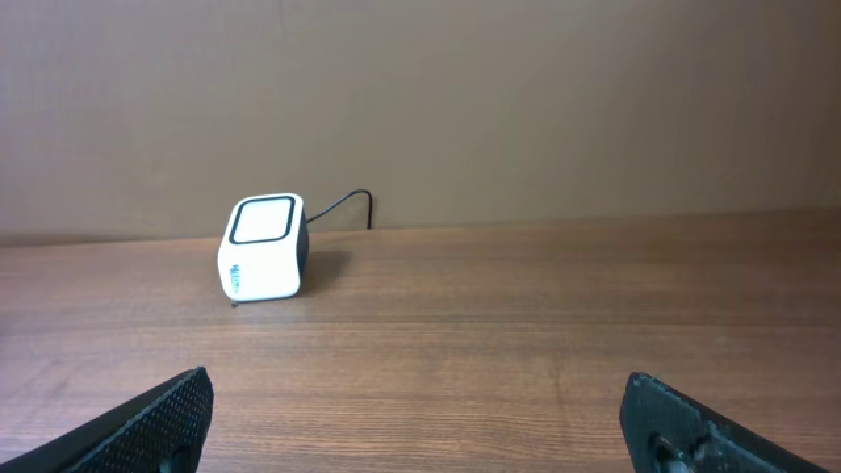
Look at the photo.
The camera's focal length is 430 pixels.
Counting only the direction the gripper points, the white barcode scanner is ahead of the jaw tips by thirty-five centimetres.
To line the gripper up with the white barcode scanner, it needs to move seventeen centimetres left.
